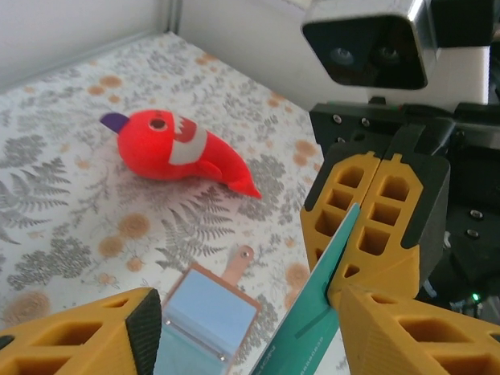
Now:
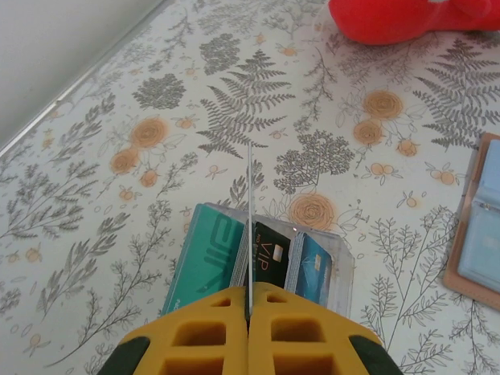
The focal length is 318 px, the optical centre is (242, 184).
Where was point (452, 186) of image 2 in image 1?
hidden
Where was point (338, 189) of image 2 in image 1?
[62, 291]
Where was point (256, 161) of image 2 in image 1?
[2, 255]
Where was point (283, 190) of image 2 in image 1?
[12, 286]
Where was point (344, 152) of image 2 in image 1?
[83, 259]
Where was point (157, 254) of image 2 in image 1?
out of view
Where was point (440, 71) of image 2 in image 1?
[188, 207]
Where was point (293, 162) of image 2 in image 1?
[35, 262]
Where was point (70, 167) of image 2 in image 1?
out of view
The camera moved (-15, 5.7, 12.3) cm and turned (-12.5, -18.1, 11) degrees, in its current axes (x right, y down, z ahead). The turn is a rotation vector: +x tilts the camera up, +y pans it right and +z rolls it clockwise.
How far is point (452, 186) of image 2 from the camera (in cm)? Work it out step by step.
Match in image 1: hidden, so can't triangulate
Estimated depth ≈ 28.2 cm
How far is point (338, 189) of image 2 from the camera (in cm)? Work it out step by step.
Match in image 1: (62, 291)
Lens distortion: small
With the camera's turn undone = (62, 291) rotated by (12.5, 18.1, -11) degrees = (196, 229)
Shift in x = 196 − 338 = -142 px
Pixels from centre = 196 − 242 = -46 px
Depth = (focal length × move right − pixels from centre × move ahead) ÷ shift = (318 × (-15) − (-46) × 12.3) ÷ (-142) = (-4770 − (-565.8)) ÷ (-142) = -4204.2 ÷ (-142) = 29.6 cm
